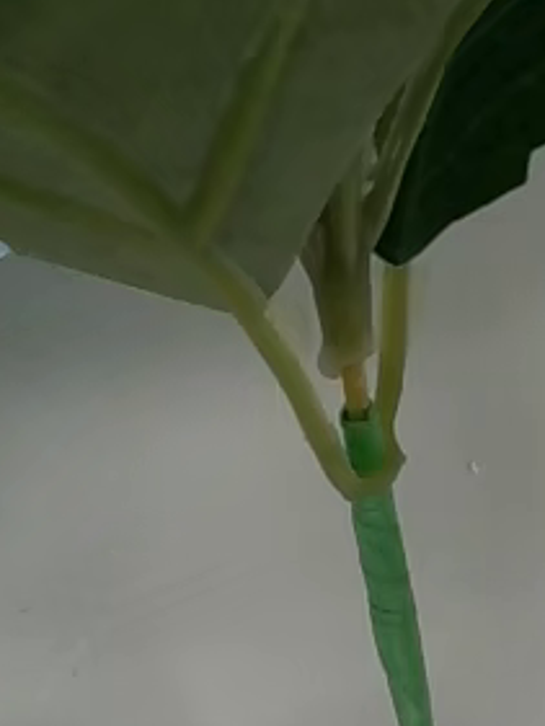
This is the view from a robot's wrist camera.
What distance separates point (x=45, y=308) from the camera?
0.127 metres

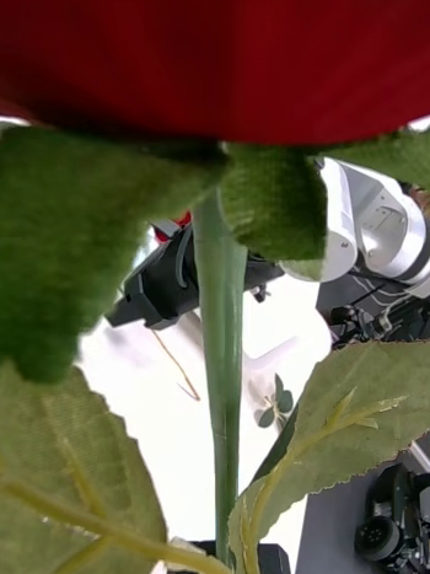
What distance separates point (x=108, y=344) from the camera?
0.562 metres

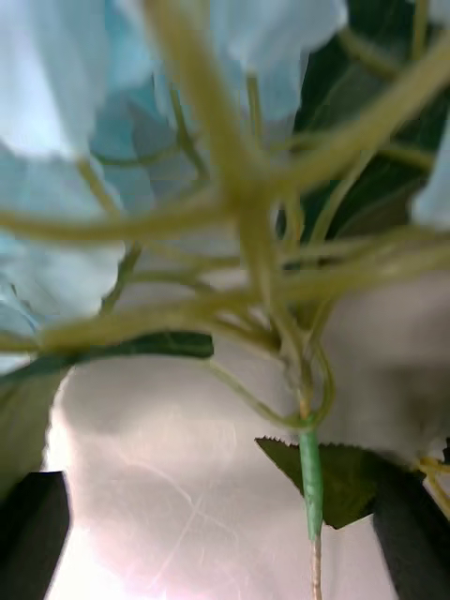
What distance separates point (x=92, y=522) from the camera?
0.134 metres

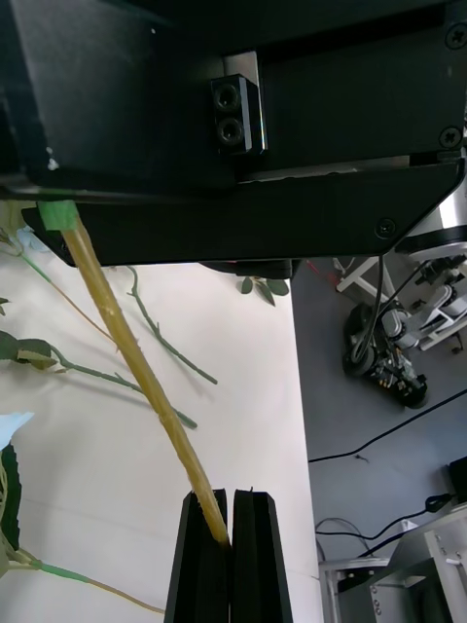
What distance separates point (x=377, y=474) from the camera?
1.869 metres

